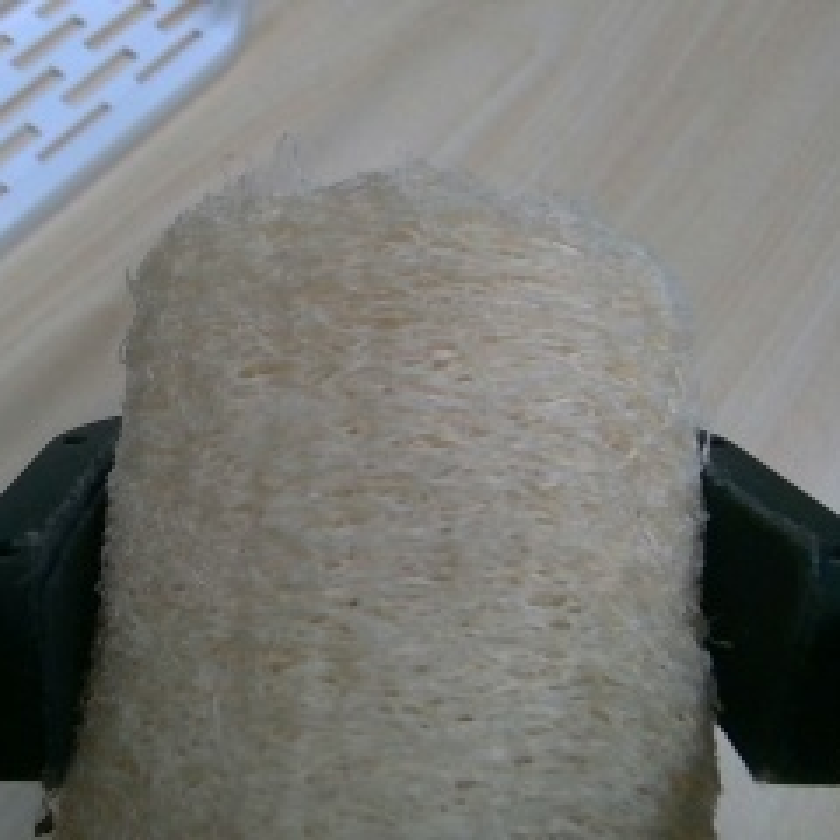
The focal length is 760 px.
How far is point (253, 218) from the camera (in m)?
0.075
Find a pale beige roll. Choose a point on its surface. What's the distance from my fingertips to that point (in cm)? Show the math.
Where the fingertips would meet: pixel (380, 470), depth ≈ 11.4 cm
Pale beige roll: pixel (404, 659), depth ≈ 6.0 cm
Forward = object depth - fingertip depth = 6.0 - 11.4 = -5.4 cm
Right of the fingertips ≈ -0.3 cm
Down from the fingertips ≈ 1.1 cm
Distance = sqrt(forward^2 + right^2 + down^2) = sqrt((-5.4)^2 + (-0.3)^2 + 1.1^2) = 5.5 cm
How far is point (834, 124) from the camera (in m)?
0.185
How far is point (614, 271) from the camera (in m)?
0.075
